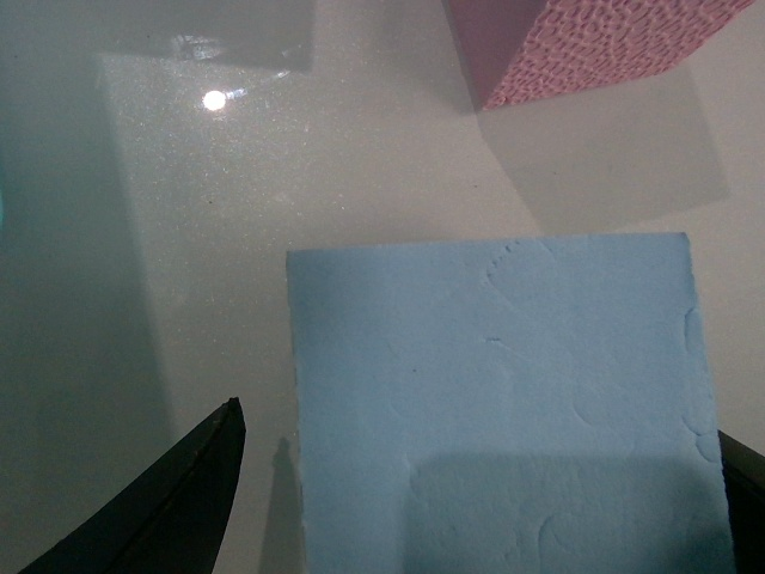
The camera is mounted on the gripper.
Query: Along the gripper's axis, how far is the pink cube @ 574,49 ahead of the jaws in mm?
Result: 47 mm
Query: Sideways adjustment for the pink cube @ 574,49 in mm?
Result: 36 mm right
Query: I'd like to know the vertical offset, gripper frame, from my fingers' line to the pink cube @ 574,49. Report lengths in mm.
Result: 63 mm up
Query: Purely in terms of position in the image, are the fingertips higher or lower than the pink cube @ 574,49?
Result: lower
